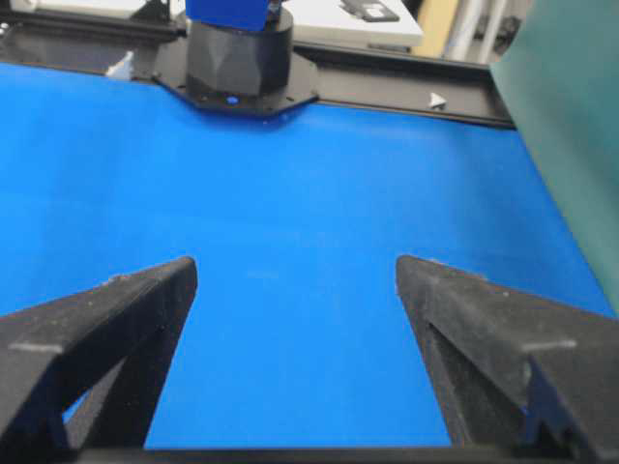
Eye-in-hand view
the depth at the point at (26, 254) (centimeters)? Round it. The depth is 51 cm.
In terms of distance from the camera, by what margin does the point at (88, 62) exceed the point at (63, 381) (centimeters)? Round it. That's about 71 cm.
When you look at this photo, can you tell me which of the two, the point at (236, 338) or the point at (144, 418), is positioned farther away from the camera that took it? The point at (236, 338).
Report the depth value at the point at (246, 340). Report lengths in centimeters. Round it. Estimated at 47 cm.
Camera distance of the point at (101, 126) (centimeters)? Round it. It's about 67 cm away.
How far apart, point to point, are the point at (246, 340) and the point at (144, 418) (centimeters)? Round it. 35 cm
